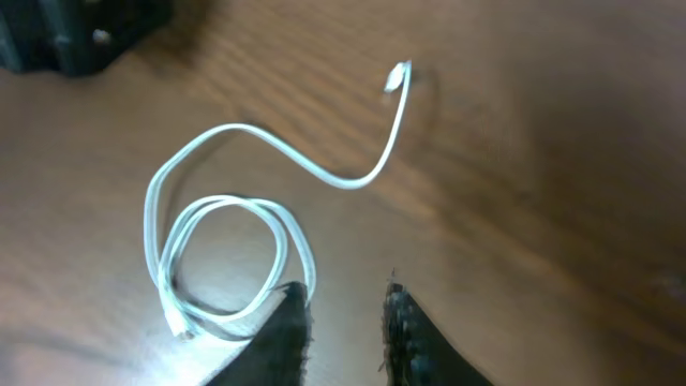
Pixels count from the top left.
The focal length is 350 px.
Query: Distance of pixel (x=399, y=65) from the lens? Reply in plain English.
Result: In this image, the depth of pixel (x=399, y=65) is roughly 10.3 inches.
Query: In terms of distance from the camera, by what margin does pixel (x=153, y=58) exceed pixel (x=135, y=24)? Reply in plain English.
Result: The distance from the camera to pixel (x=153, y=58) minus the distance to pixel (x=135, y=24) comes out to 1.7 inches.
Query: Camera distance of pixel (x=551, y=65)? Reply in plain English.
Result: The estimated depth of pixel (x=551, y=65) from the camera is 10.0 inches.
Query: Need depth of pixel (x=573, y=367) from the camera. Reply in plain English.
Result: The camera is separated from pixel (x=573, y=367) by 8.6 inches.
